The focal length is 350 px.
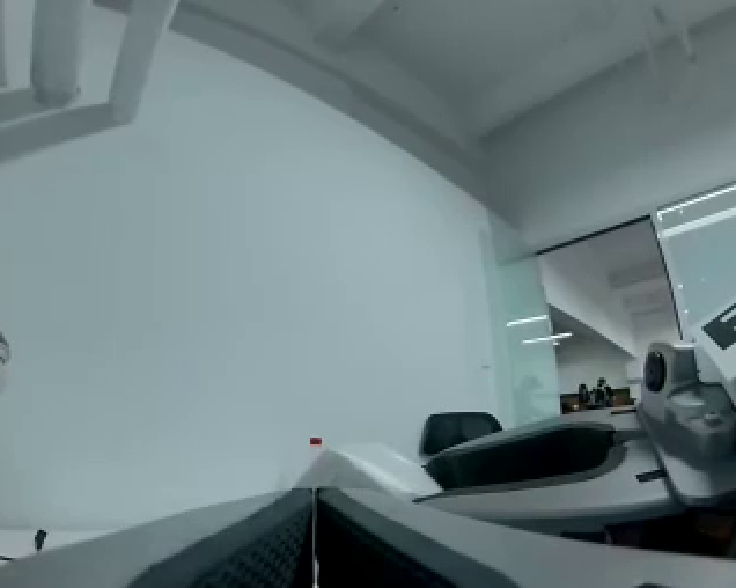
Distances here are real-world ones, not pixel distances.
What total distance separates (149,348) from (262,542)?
0.862 m

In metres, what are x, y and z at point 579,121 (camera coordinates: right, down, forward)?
(1.647, -1.325, 2.431)

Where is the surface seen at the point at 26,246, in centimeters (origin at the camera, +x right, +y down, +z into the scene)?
(-80.2, -13.2, 60.0)

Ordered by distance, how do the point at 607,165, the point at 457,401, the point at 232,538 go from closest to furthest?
1. the point at 232,538
2. the point at 457,401
3. the point at 607,165

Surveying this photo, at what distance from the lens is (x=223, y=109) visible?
110.7cm

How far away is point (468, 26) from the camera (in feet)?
6.766

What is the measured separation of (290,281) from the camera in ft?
3.644

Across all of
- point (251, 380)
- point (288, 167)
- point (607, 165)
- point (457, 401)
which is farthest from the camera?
point (607, 165)

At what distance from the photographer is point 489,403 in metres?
1.775

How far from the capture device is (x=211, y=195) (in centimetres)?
99.0

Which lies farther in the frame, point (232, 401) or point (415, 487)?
point (232, 401)

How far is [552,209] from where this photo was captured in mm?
2511

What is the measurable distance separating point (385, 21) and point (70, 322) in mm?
2435

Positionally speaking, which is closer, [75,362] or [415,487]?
[415,487]

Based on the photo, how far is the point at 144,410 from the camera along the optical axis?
70.6 centimetres

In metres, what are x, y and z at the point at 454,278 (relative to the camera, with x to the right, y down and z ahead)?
(0.448, -0.080, 1.810)

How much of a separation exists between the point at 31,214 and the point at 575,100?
10.971 feet

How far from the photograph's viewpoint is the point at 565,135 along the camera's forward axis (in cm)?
249.6

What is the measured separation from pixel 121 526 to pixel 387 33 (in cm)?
282.6

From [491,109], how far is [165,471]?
10.424 feet

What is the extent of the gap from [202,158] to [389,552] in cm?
118.0

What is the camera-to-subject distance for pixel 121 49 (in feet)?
2.120

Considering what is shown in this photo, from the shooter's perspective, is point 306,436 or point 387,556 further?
point 306,436
